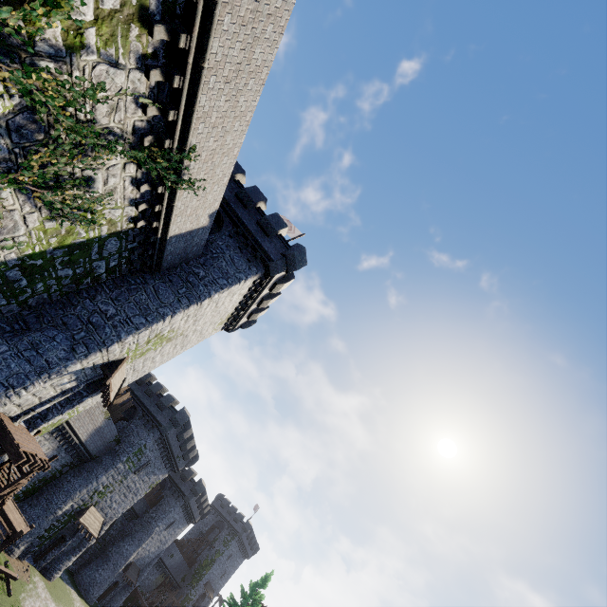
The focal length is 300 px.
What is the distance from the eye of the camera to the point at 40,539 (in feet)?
91.5

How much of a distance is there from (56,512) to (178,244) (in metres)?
30.1

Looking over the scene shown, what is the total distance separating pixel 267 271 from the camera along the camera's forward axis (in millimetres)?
19812

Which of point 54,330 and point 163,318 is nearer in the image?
point 54,330

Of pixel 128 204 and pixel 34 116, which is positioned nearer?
pixel 34 116

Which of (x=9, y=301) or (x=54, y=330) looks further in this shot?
(x=54, y=330)

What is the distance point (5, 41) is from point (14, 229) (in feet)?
17.6

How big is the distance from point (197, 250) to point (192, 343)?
9565 millimetres

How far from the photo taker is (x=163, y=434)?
34000 mm

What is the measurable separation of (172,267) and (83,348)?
5771mm

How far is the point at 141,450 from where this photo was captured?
33.2 metres

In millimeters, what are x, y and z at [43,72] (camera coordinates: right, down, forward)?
(-5391, -4783, 6285)

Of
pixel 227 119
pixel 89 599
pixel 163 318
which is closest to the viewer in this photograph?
pixel 227 119

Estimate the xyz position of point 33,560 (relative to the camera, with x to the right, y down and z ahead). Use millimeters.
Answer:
(-26213, 24924, 29484)

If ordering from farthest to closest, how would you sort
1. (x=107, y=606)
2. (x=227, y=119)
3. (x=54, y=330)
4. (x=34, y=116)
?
(x=107, y=606)
(x=54, y=330)
(x=227, y=119)
(x=34, y=116)

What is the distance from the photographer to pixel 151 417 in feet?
114

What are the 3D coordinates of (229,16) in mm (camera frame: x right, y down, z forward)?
(-1861, -7171, 7586)

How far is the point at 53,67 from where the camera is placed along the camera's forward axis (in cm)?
662

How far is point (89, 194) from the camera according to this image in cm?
945

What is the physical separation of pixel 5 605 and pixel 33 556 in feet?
39.4

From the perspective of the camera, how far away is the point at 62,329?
1295cm

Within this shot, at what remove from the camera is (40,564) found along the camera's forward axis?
29.3m

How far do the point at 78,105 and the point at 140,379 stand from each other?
37276 millimetres
